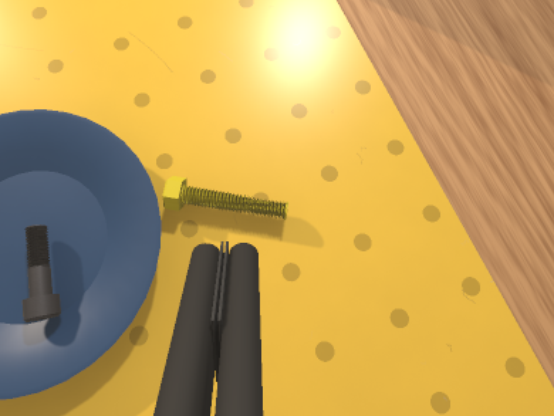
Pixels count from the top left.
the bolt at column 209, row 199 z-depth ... 23.1 cm
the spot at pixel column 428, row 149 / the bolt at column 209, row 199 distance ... 15.0 cm
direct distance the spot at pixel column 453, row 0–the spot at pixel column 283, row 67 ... 14.3 cm
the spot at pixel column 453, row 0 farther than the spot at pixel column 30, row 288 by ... 8.8 cm
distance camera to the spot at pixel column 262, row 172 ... 25.1 cm
